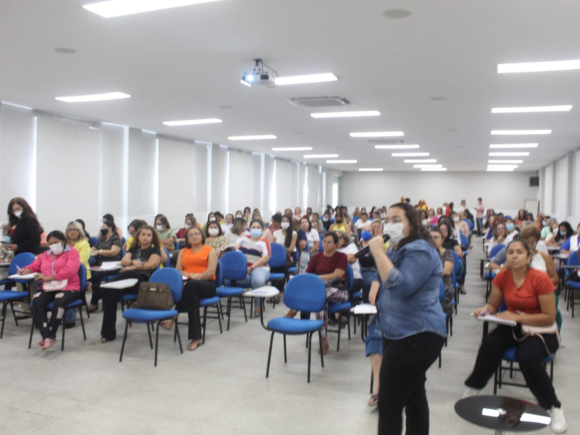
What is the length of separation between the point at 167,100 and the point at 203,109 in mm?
861

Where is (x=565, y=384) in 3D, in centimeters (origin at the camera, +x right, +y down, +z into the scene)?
(246, 149, 425)

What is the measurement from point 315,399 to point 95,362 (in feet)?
7.57

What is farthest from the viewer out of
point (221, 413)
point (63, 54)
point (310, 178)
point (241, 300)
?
point (310, 178)

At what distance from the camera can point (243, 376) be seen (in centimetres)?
446

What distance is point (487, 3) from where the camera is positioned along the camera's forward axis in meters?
3.69

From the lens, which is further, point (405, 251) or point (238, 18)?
point (238, 18)

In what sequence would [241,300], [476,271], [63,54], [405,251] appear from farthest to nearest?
1. [476,271]
2. [241,300]
3. [63,54]
4. [405,251]

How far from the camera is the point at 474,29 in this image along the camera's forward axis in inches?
168

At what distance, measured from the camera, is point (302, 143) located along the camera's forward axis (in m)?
13.6

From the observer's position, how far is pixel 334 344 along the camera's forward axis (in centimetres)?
544

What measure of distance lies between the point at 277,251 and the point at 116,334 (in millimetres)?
2671

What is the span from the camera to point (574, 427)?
134 inches

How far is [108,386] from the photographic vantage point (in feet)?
13.8

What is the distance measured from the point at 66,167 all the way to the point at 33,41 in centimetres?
519

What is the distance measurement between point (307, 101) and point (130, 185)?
575 cm

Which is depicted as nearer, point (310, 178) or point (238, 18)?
point (238, 18)

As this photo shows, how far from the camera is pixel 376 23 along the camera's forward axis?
422 cm

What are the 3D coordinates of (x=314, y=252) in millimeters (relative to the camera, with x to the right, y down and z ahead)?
(467, 653, 8993)

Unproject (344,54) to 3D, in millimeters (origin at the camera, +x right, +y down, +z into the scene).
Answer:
(589, -1761, 5201)

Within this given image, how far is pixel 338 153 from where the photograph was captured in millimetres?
16409

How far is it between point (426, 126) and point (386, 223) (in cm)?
803

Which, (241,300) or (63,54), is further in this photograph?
(241,300)
